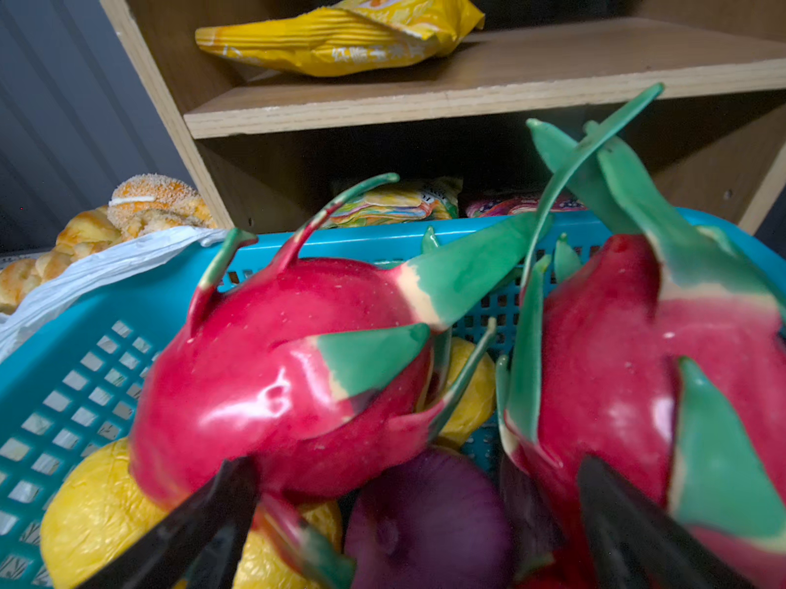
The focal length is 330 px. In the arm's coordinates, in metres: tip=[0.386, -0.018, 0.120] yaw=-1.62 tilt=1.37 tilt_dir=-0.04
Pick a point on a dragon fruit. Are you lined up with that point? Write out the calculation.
Dragon fruit: at (272, 366)
Going straight down, the gripper lands at: (424, 529)
Offset right in the picture ≈ -0.037 m
Offset up in the picture ≈ 0.015 m
Picture right, in the arm's axes = (cos(yaw), sin(yaw)) = (cos(-1.62), sin(-1.62)) = (-0.049, -0.999)
Picture up, in the arm's axes = (-sin(yaw), cos(yaw)) = (0.999, -0.049)
Move = offset right × picture right + offset up × picture up = -0.037 × (-0.049, -0.999) + 0.015 × (0.999, -0.049) = (0.017, 0.036) m
Goal = tip + move = (0.386, -0.018) + (0.017, 0.036) = (0.403, 0.018) m
Length of the move = √(0.017² + 0.036²) = 0.040 m
Lined up (within 0.02 m)? 0.040 ≥ 0.02, so no
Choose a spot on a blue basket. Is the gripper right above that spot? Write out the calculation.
Blue basket: at (118, 291)
Going straight down, the gripper lands at: (424, 529)
Offset right in the picture ≈ -0.165 m
Offset up in the picture ≈ 0.101 m
Picture right, in the arm's axes = (cos(yaw), sin(yaw)) = (cos(-1.62), sin(-1.62)) = (-0.049, -0.999)
Picture up, in the arm's axes = (-sin(yaw), cos(yaw)) = (0.999, -0.049)
Move = offset right × picture right + offset up × picture up = -0.165 × (-0.049, -0.999) + 0.101 × (0.999, -0.049) = (0.109, 0.160) m
Goal = tip + move = (0.386, -0.018) + (0.109, 0.160) = (0.495, 0.142) m
Length of the move = √(0.109² + 0.160²) = 0.194 m
Lined up (within 0.02 m)? 0.194 ≥ 0.02, so no
